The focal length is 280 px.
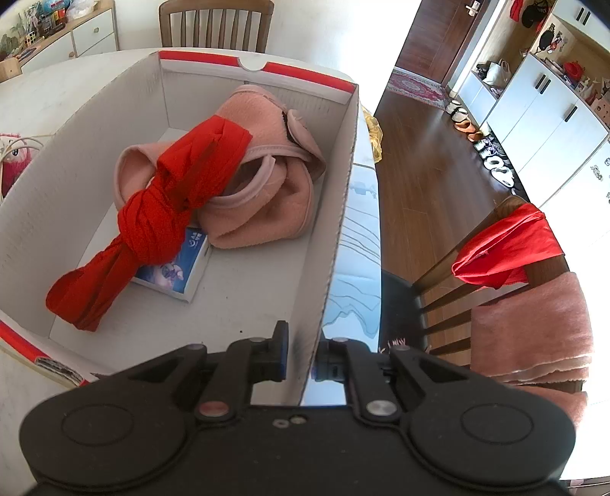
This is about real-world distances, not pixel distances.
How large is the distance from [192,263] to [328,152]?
164mm

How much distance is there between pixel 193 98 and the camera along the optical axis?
240 mm

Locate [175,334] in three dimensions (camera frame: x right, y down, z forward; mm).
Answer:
(-94, 54, 195)

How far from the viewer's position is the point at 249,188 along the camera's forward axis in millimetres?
183

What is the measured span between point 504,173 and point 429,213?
979 millimetres

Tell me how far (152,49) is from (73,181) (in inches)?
17.90

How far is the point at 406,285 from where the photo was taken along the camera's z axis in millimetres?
635

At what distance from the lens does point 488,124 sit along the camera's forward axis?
177.8 cm

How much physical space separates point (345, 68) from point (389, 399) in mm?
1295

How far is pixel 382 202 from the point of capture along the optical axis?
4.328 ft

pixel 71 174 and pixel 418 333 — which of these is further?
pixel 418 333

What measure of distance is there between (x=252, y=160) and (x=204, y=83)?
0.12 m

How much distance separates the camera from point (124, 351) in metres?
0.18

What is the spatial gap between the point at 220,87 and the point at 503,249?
1.474ft

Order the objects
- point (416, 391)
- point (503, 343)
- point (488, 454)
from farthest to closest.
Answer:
point (503, 343)
point (416, 391)
point (488, 454)

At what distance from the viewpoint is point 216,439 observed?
0.05 meters

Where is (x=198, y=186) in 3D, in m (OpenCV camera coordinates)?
(-0.063, -0.047, 0.164)

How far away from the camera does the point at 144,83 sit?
201 millimetres

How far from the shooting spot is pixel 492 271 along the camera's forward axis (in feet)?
1.27

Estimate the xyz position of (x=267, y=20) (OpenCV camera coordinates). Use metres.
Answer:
(-0.121, -0.869, 0.741)

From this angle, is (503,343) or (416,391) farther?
(503,343)

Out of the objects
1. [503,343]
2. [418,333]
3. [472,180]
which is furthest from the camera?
[472,180]

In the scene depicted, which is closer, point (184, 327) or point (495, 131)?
point (184, 327)
